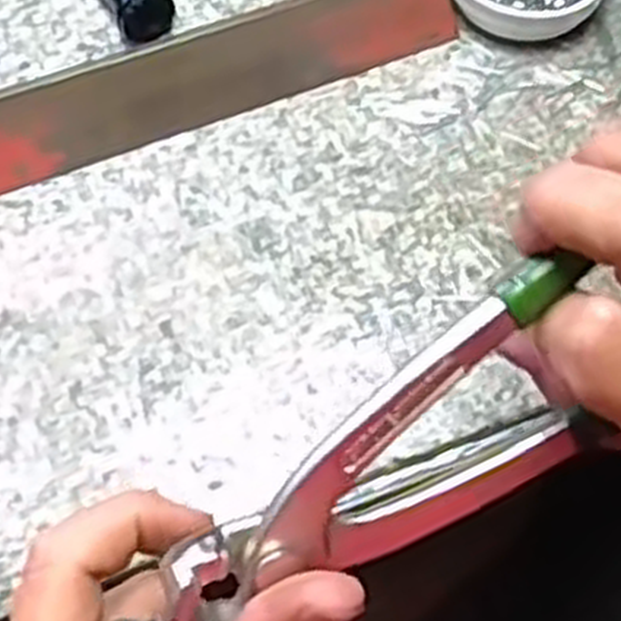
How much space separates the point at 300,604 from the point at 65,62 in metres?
0.292

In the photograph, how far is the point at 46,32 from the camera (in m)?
0.460

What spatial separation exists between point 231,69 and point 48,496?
18.5cm

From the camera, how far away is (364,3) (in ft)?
1.478

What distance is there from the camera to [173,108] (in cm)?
43.8

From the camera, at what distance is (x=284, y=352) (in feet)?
1.275

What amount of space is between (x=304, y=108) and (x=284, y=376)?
11.9 centimetres

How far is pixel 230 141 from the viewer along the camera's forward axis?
43.2 cm

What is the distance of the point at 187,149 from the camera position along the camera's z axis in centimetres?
43.0

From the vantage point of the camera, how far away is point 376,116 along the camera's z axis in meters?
0.438

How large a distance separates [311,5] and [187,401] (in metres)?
0.179

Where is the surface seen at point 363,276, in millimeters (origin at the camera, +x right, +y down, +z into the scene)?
(20, -13, 403)

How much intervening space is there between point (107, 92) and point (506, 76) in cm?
16.6

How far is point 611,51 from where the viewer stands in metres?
0.454

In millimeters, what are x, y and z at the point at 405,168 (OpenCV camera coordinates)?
(38, -57, 426)

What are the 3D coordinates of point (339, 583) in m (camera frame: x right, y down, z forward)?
(0.007, 0.058, 0.240)

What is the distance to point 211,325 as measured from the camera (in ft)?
1.291
